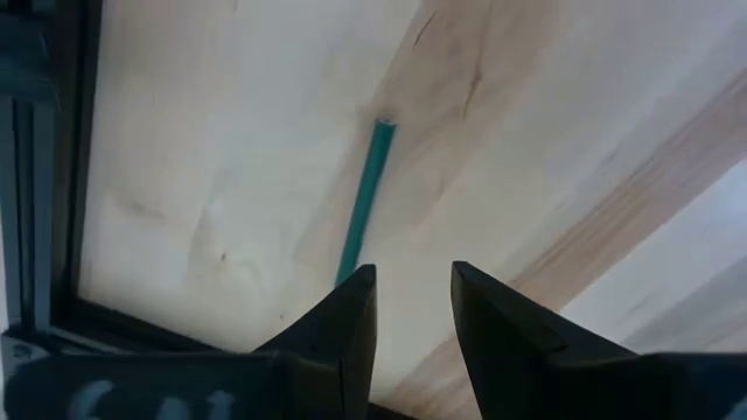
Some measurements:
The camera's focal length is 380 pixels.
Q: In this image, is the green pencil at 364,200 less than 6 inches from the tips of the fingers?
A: Yes.
